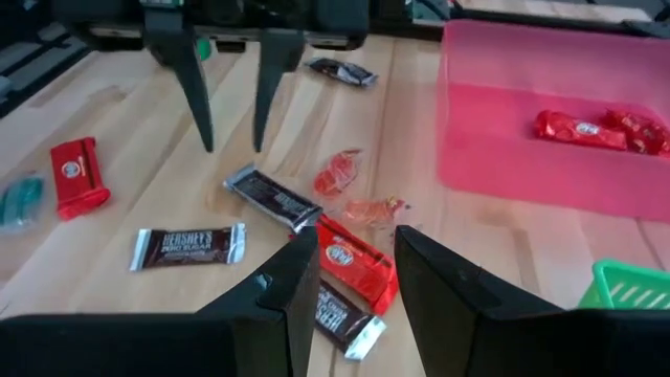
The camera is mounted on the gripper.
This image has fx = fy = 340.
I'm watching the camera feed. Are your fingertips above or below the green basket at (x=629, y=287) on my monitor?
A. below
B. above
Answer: B
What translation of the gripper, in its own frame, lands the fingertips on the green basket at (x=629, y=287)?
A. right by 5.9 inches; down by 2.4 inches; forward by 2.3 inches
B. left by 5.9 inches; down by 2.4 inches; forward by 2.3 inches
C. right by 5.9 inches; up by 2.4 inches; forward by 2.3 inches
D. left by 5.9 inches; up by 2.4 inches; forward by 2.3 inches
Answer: A
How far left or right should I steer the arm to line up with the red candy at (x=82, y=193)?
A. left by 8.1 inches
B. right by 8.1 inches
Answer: A
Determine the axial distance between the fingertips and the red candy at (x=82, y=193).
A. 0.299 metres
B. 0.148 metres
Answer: B
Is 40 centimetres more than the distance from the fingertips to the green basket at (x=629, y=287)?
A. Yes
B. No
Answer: A
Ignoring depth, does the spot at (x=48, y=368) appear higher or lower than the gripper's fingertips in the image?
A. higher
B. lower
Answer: B
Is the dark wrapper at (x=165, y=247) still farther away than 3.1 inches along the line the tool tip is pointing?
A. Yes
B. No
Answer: A
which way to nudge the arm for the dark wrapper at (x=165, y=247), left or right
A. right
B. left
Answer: B
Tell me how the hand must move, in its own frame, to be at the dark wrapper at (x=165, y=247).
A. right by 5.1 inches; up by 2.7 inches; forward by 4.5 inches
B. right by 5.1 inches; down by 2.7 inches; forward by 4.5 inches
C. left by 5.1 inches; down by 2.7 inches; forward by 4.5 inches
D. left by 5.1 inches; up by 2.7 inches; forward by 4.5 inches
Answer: C
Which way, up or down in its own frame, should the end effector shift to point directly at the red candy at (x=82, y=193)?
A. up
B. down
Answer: B
